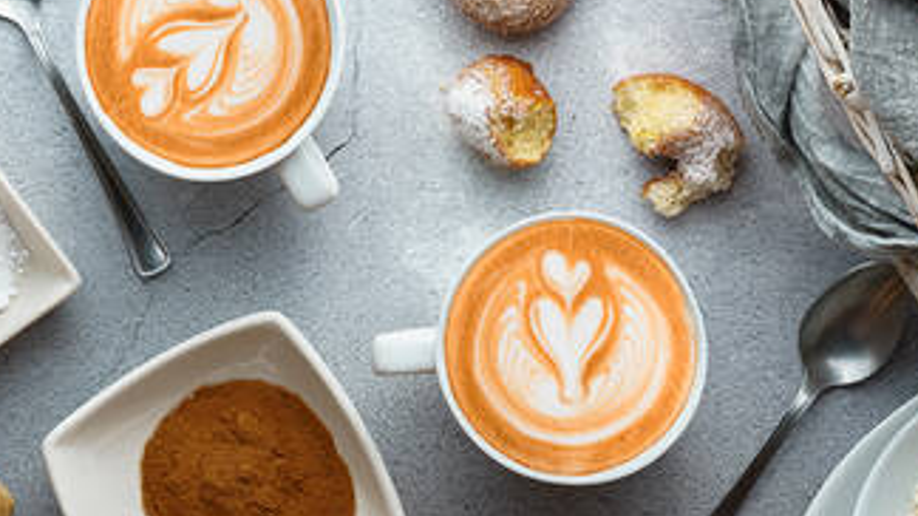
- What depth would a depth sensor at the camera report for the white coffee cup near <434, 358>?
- 27.9in.
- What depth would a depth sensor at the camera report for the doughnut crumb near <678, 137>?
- 29.2in.
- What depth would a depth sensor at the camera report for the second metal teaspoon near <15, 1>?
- 29.5in.
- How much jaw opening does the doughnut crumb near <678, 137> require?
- 1.8in.
